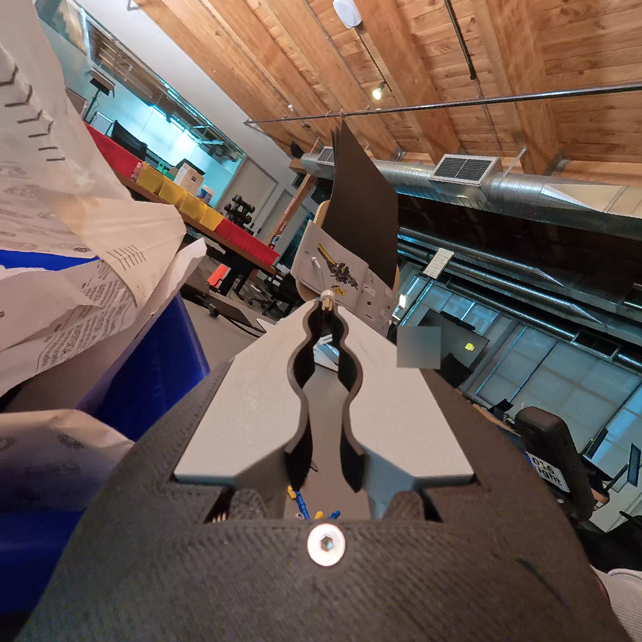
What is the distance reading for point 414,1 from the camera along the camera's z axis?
115.08 inches

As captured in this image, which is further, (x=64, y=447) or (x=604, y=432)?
(x=604, y=432)

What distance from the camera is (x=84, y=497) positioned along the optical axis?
0.402ft

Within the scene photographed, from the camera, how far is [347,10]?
9.499ft

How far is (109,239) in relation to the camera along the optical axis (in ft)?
0.399

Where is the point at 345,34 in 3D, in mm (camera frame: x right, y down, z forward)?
(298, -3339, 3788)

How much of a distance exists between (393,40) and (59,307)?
164.87 inches

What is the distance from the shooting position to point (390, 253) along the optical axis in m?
0.850

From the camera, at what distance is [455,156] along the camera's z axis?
137.31 inches

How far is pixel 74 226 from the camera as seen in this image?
0.341 feet

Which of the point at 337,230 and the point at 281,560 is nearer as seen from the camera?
the point at 281,560

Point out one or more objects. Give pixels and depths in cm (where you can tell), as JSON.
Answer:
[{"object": "blue bin", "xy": [154, 363], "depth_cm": 16.6}, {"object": "open instruction booklet", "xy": [341, 276], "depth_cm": 68.1}, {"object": "black board", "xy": [361, 204], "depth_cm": 76.8}, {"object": "small pin", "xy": [326, 298], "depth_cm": 13.7}, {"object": "wooden ceiling", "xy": [482, 45]}]

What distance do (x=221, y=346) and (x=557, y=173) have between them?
4.264m

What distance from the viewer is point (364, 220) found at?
0.767m

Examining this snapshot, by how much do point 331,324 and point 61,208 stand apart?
3.89 inches

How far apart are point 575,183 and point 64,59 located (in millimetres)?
7444

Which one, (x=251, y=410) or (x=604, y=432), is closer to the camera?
(x=251, y=410)

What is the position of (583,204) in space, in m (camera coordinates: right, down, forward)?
(2.214, -0.967, 2.569)
